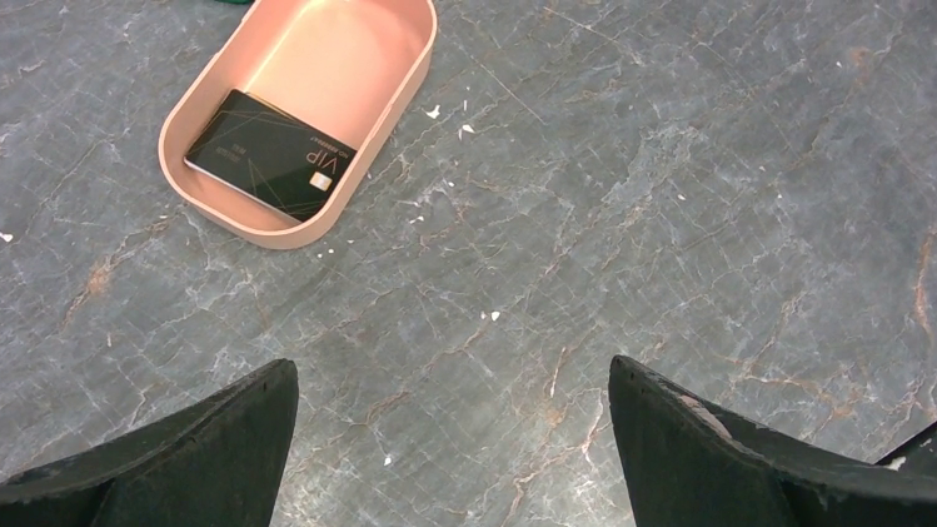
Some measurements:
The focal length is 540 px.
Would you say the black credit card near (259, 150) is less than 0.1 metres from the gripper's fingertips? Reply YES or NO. NO.
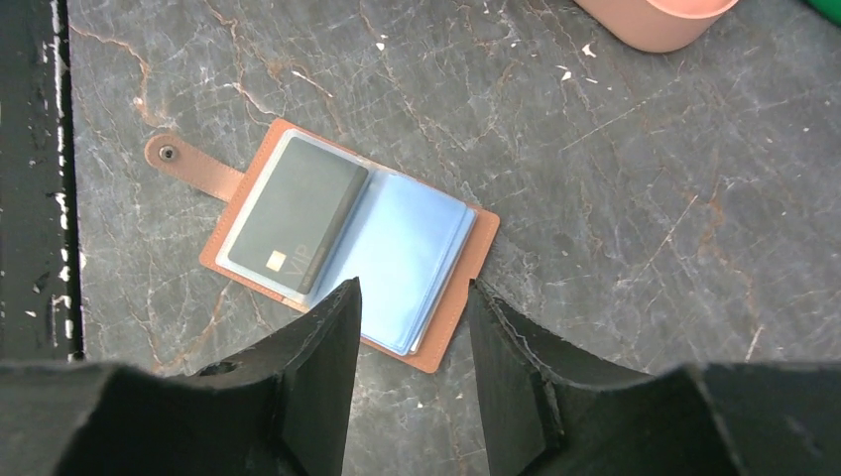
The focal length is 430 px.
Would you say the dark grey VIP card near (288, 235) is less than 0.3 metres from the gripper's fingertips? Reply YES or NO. YES.
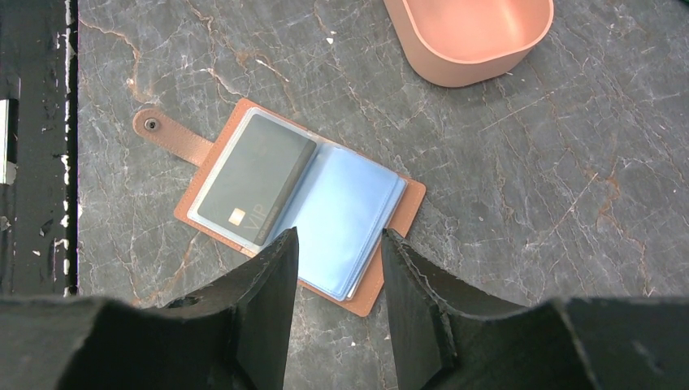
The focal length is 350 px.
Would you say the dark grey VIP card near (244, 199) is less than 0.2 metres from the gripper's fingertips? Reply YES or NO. YES.
